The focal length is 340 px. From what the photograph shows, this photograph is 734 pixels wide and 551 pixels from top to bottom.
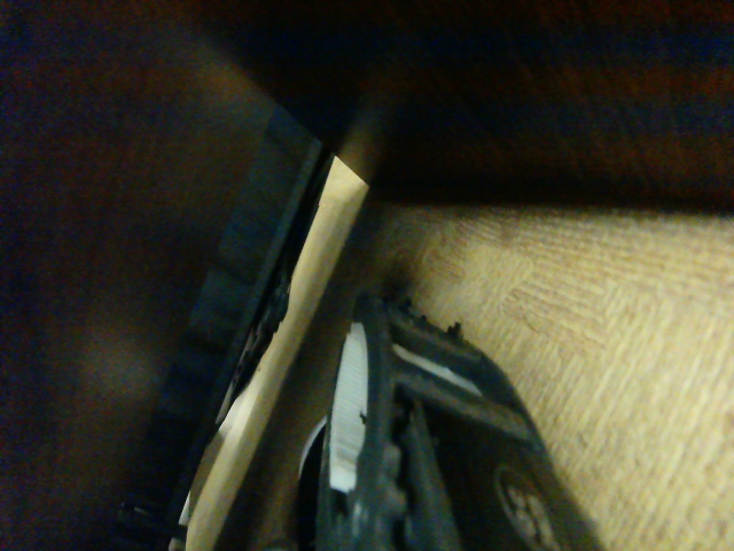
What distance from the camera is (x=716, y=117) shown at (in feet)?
0.162

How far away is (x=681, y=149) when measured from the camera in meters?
0.058

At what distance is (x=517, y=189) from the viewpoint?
109mm

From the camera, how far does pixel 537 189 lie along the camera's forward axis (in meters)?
0.102

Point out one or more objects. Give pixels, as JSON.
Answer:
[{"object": "white strip", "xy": [346, 414]}]

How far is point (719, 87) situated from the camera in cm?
4.5

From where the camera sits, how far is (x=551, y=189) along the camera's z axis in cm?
9.7

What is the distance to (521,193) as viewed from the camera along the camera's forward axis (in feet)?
0.354

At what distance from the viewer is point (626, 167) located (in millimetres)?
71
